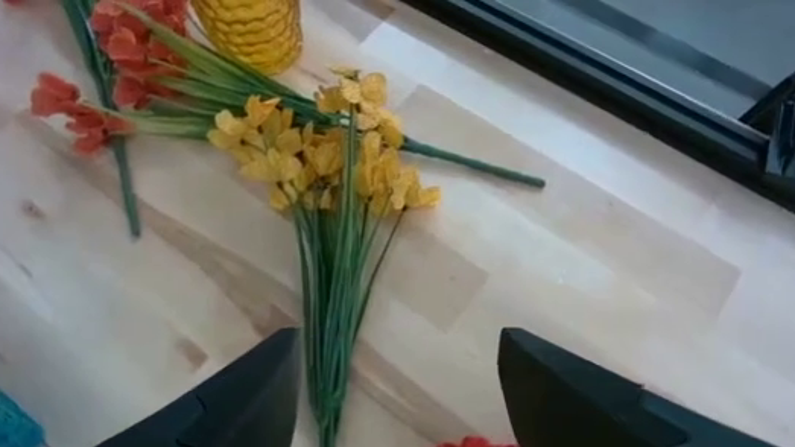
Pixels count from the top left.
[request] How much should the hand move up or down, in its own frame, to line up with the green stem at (414, 146)? (Unit: inches) Use a full sentence.
[reply] Measured in the wrist cam image, the green stem at (414, 146)'s vertical distance from the end effector's aim line is 0.7 inches up.
[request] How much should the hand move up or down, in its own frame, to line up with the amber vase at (251, 28)? (Unit: inches) Use a full sentence.
[reply] Measured in the wrist cam image, the amber vase at (251, 28)'s vertical distance from the end effector's aim line is 3.4 inches up.
[request] By how much, and which way, is the green stem at (414, 146) off to the side of the gripper? (Unit: inches) Use a full sentence.
[reply] Seen from the wrist camera, the green stem at (414, 146) is offset from the fingertips by 0.8 inches to the right.
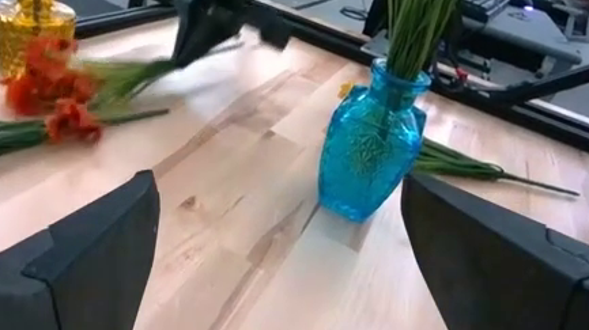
[request] By how much, and which way, is the blue vase at (373, 137) off to the side of the gripper? (Unit: inches) Use a full sentence.
[reply] Seen from the wrist camera, the blue vase at (373, 137) is offset from the fingertips by 3.4 inches to the right.
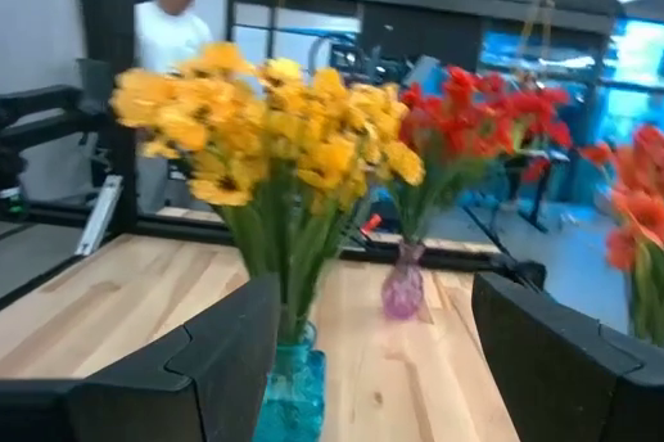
[request] By how much, and which way, is the blue vase at (290, 418) off to the side of the gripper? (Unit: inches) Use a full sentence.
[reply] Seen from the wrist camera, the blue vase at (290, 418) is offset from the fingertips by 1.9 inches to the left.
